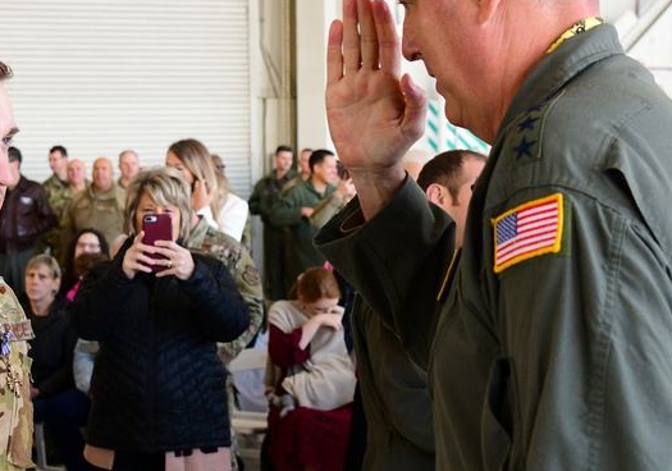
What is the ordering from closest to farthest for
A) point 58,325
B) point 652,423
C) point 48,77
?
point 652,423 < point 58,325 < point 48,77

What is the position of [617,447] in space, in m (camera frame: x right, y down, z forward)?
(0.28, 0.21, 1.16)

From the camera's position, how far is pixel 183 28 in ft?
40.8

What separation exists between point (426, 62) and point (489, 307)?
0.39 m

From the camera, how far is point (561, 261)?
120 cm

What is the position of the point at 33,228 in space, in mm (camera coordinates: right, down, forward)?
(-2878, -68, 10575)

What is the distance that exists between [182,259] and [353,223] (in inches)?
63.2

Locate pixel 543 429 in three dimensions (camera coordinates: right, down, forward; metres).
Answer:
(0.21, 0.20, 1.18)

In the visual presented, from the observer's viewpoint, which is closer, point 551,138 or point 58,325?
point 551,138

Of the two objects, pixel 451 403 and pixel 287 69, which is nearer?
pixel 451 403

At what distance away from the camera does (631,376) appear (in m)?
1.17

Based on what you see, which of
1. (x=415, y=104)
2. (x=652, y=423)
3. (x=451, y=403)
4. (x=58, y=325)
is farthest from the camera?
(x=58, y=325)

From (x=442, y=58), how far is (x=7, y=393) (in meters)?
1.01

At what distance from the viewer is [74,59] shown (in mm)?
12033

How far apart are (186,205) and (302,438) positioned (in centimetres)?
177

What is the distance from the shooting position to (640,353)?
1.18 m

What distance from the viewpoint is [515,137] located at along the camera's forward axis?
52.2 inches

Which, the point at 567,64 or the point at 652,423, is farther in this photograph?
the point at 567,64

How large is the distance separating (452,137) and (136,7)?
371 cm

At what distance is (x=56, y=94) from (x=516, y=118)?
36.6ft

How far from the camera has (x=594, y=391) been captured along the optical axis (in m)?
1.17

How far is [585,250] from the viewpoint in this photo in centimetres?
120

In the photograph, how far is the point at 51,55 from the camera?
39.2 ft
